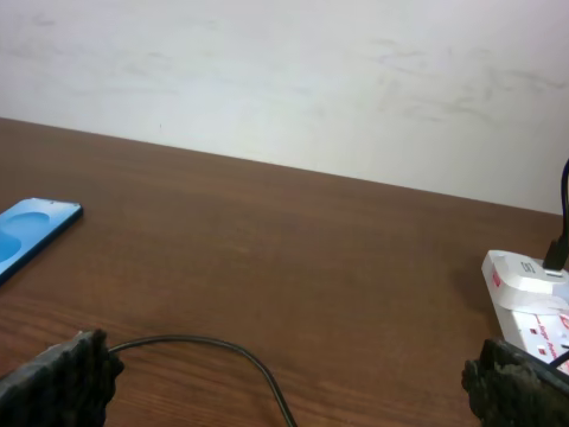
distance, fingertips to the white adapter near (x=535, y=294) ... 12 inches
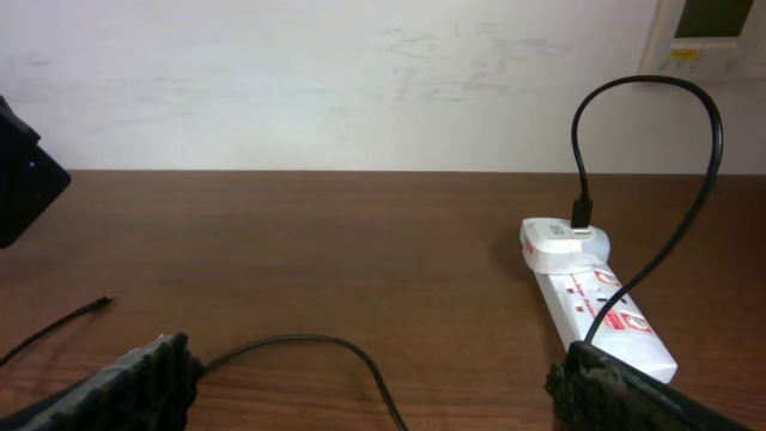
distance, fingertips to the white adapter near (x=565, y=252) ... 12 inches
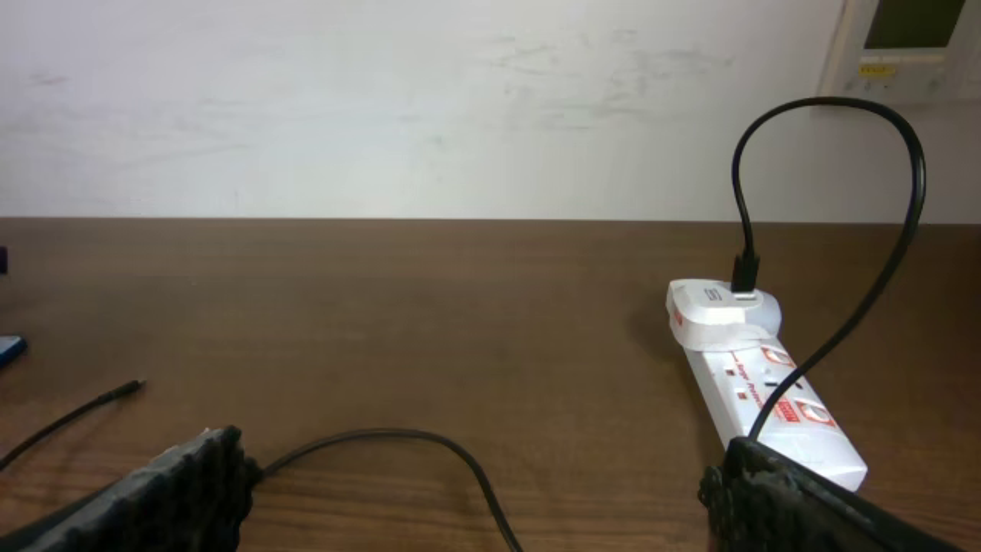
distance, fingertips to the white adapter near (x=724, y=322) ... 11 inches
